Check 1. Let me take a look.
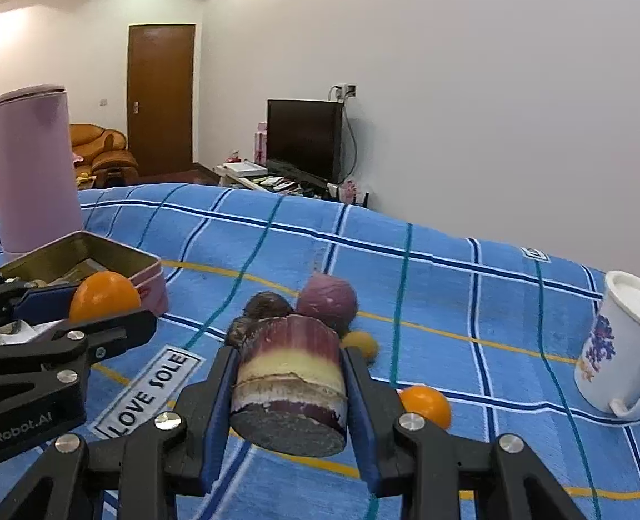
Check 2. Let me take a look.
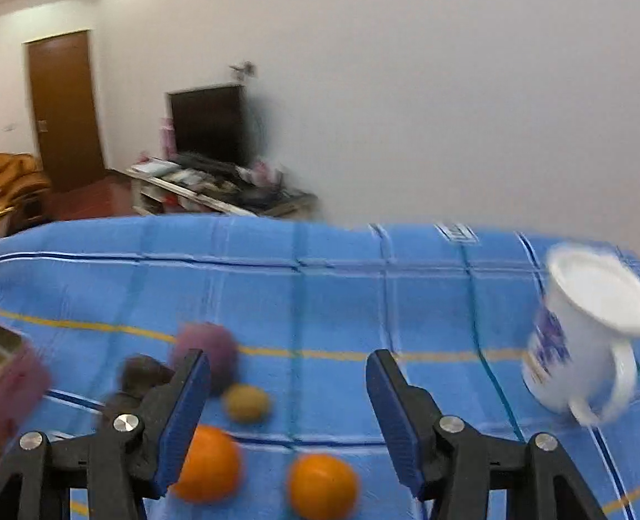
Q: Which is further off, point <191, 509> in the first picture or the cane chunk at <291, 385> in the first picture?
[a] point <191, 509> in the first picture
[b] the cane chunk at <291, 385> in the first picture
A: [a] point <191, 509> in the first picture
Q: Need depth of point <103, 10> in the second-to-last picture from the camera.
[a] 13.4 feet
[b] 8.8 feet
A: [b] 8.8 feet
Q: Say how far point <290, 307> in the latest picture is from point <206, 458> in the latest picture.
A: 0.5 feet.
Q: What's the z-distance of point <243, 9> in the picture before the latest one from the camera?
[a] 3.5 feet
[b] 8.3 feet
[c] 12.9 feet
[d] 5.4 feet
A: [b] 8.3 feet
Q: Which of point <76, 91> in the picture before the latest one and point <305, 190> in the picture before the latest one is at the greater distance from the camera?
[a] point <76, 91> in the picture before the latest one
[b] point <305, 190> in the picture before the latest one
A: [a] point <76, 91> in the picture before the latest one
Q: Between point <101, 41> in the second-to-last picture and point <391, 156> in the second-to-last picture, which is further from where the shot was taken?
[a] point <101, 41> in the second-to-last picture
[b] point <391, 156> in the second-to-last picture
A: [a] point <101, 41> in the second-to-last picture
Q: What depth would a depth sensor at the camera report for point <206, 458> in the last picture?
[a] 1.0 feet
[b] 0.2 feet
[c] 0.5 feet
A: [c] 0.5 feet
